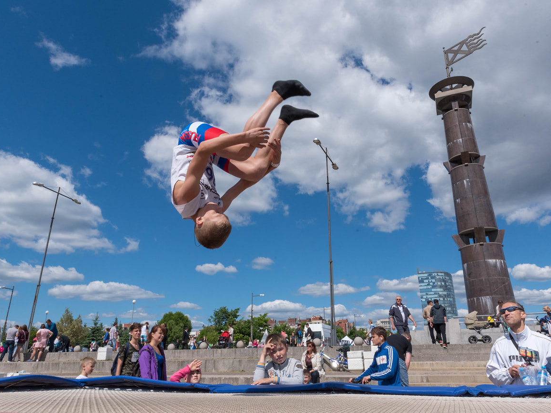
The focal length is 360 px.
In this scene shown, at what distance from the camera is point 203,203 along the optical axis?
3766mm

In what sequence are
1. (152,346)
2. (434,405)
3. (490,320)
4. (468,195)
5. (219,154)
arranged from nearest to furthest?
(434,405), (219,154), (152,346), (490,320), (468,195)

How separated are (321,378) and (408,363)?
9.84 feet

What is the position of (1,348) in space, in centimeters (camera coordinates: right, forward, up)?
(-1332, 1760, -691)

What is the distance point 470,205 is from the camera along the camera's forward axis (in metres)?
21.1

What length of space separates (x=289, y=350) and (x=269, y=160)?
38.3ft

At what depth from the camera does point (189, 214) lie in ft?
12.4

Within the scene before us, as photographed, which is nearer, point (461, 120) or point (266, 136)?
point (266, 136)

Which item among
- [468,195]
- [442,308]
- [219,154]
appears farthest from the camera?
[468,195]

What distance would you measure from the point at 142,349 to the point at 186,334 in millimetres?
15404

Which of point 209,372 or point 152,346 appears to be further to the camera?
point 209,372

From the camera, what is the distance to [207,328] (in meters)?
76.4

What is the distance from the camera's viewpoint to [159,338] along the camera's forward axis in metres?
5.74

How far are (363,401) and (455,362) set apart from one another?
10795mm

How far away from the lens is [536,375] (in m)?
3.70

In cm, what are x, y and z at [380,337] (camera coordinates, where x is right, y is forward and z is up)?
(175, 594, -219)

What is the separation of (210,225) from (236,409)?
185 cm

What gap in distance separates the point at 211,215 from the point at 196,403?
174cm

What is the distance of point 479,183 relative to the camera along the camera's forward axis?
21305mm

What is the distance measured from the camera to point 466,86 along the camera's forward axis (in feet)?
77.2

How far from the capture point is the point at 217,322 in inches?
2436

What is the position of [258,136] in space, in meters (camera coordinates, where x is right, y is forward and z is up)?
(-0.16, 3.27, 0.64)

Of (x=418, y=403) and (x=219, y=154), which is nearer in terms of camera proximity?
(x=418, y=403)
